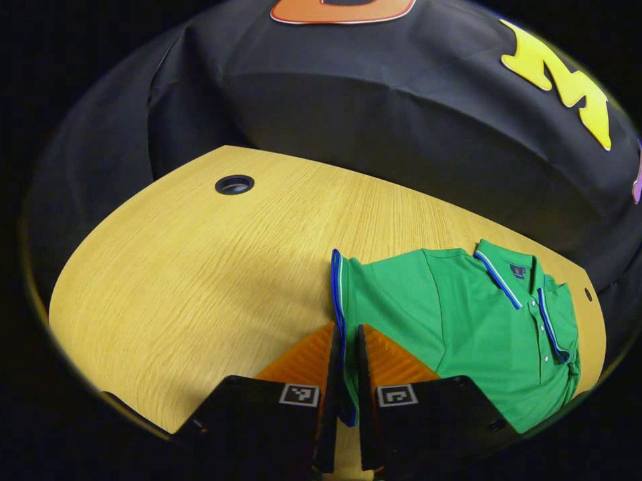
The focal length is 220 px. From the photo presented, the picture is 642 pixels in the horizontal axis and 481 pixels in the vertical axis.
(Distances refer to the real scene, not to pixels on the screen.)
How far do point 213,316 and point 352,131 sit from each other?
1.083 ft

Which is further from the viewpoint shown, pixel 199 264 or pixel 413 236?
pixel 413 236

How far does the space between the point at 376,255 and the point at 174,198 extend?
0.839ft

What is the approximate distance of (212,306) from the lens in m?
0.13

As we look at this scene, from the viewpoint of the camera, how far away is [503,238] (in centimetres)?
27.3

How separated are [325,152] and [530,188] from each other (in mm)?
388

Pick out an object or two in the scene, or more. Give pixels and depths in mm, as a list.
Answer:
- sleeve (354, 294): 166 mm
- worktop (194, 267): 153 mm

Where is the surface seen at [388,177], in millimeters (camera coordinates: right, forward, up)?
(112, 337, 124)

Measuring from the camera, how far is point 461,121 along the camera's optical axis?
8.75 inches

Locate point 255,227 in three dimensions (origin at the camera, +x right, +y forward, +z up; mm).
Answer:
(-64, 203, 14)

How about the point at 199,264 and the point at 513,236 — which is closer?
the point at 199,264

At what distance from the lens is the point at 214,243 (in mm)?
178

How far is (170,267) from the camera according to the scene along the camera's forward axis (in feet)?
0.48

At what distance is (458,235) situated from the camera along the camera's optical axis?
253mm

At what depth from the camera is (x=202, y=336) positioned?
113 millimetres

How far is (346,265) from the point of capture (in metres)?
0.18

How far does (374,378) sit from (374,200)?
24.8 centimetres

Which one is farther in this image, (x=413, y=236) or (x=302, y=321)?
(x=413, y=236)
